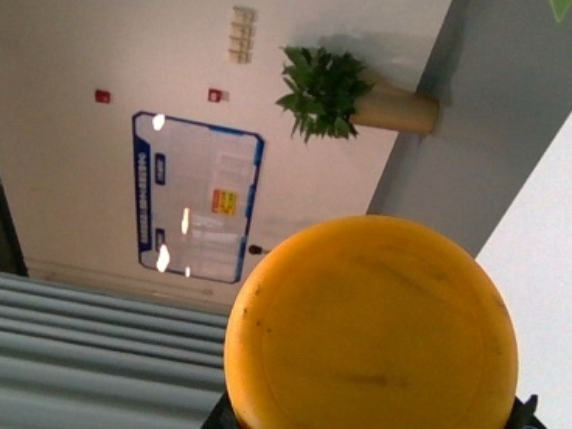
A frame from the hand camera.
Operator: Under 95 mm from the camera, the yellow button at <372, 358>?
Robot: yes
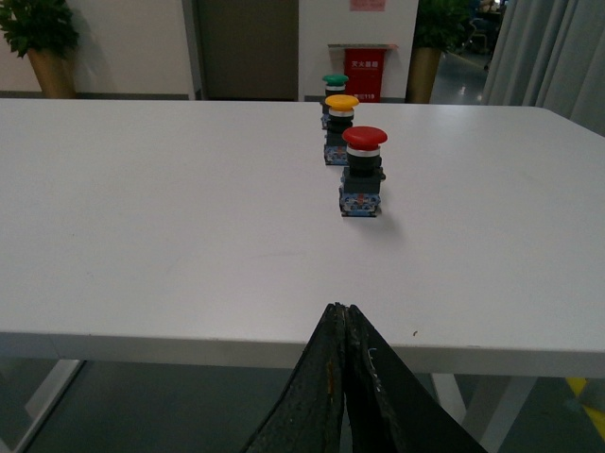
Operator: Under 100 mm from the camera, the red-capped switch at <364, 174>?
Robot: no
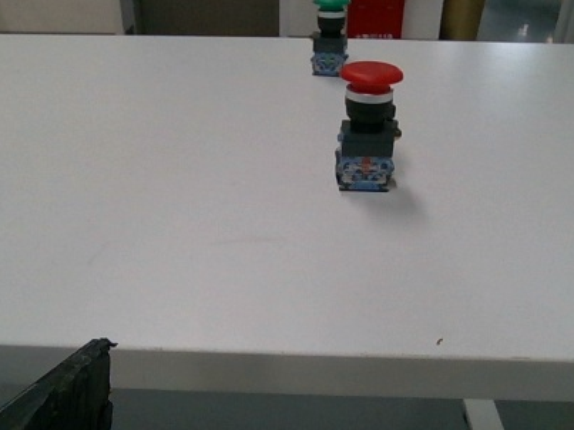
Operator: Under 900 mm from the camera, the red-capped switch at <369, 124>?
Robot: yes
